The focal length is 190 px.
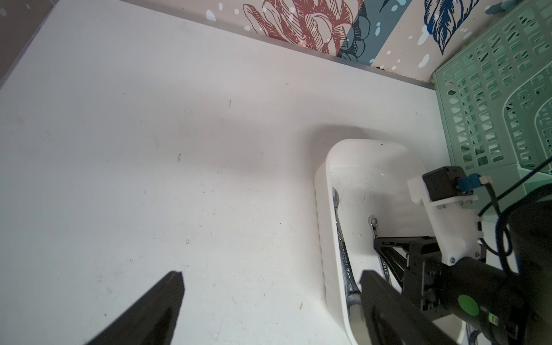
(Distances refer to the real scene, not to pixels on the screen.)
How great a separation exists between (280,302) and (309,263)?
2.41 inches

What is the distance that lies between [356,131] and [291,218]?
0.206 meters

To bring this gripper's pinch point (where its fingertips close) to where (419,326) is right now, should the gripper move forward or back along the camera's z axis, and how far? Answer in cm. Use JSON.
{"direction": "back", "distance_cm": 3.4}

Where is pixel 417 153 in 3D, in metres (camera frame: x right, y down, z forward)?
(0.288, -0.030, 0.387)

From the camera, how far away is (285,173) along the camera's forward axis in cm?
31.4

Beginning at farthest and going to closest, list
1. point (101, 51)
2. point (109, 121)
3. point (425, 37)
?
1. point (425, 37)
2. point (101, 51)
3. point (109, 121)

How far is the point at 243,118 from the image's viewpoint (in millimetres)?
329

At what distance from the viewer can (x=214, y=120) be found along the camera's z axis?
0.317 m

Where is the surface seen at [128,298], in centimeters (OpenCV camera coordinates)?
(-16.9, 14.1, 22.5)

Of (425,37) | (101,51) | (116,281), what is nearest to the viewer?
(116,281)

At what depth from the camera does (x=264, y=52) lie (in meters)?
0.383

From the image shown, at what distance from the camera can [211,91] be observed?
0.333m

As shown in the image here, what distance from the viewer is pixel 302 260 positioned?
0.913 ft

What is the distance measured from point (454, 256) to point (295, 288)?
0.183 m

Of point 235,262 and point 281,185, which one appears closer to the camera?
point 235,262

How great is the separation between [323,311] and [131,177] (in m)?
0.313

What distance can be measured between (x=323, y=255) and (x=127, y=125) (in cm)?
33.5

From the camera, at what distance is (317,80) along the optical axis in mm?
390

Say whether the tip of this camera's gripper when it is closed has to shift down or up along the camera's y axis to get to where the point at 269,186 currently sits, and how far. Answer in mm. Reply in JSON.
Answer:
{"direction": "up", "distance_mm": 25}

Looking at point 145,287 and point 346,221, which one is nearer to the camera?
point 145,287

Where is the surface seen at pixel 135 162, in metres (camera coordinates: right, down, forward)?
(-0.193, -0.009, 0.272)

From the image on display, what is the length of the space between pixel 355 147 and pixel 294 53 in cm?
23.3

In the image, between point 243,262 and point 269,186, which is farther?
point 269,186

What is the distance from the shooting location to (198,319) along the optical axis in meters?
0.232

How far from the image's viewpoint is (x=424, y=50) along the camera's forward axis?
17.09 inches

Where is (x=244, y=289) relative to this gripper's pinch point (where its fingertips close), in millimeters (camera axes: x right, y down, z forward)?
(-37, 97, 157)

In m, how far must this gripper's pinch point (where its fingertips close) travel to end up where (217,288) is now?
0.191
